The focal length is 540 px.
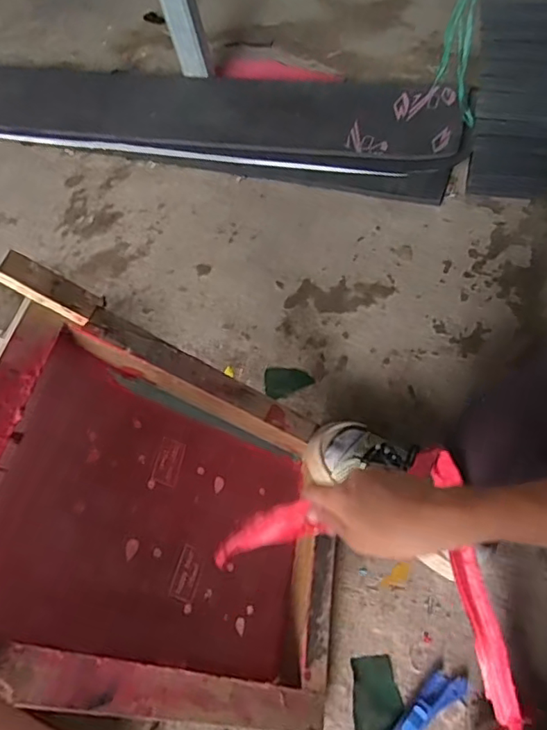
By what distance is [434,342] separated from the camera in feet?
2.637

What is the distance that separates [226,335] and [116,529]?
0.401m

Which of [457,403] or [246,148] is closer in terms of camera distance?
[457,403]

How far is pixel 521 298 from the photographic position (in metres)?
0.813

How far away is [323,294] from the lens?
2.919ft

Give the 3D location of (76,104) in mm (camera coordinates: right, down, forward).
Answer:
(-466, -633, 1268)

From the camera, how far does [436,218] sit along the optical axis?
3.073 ft

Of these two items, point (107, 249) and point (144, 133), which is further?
point (144, 133)

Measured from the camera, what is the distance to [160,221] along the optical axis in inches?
41.25

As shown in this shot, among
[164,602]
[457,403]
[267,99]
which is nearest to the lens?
[164,602]

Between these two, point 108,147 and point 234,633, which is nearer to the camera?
point 234,633

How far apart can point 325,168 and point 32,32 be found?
125.6 cm

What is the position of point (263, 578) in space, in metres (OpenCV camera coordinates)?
(-0.006, 0.222, 0.611)

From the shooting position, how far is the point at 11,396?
1.557ft

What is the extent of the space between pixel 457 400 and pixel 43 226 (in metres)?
0.858

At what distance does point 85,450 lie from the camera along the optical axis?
1.771 feet

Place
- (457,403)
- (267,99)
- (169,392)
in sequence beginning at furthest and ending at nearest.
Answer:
(267,99) > (457,403) > (169,392)

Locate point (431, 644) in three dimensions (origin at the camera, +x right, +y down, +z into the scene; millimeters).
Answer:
(177, 300, 612)

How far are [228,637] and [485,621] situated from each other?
255 millimetres

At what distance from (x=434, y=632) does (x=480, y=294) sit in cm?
48.8

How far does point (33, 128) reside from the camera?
1.225m

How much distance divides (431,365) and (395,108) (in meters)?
0.610

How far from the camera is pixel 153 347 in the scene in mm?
575
